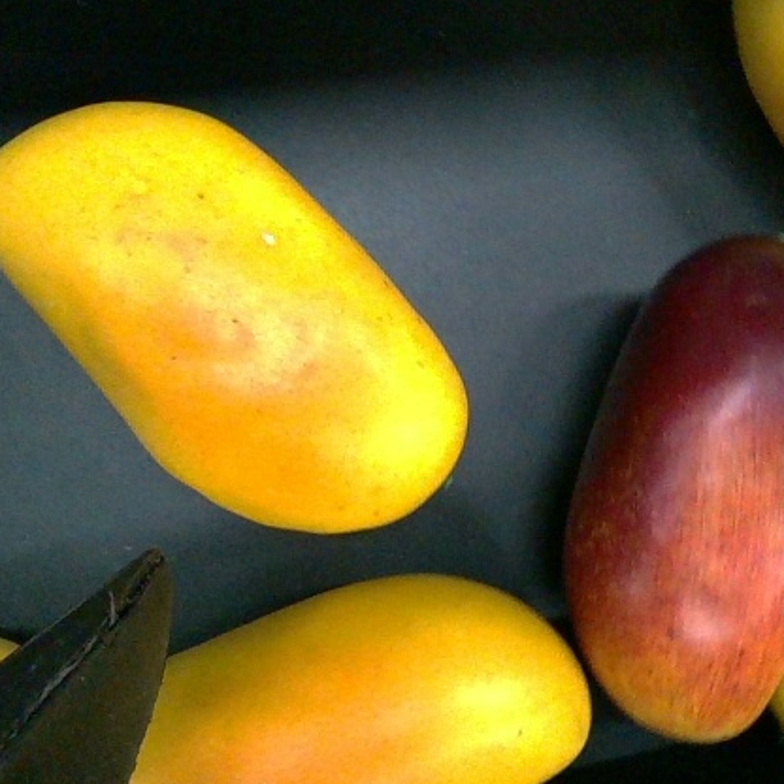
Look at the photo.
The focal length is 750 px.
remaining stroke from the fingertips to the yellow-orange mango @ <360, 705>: 0.026 metres
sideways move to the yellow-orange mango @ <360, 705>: 0.019 metres left
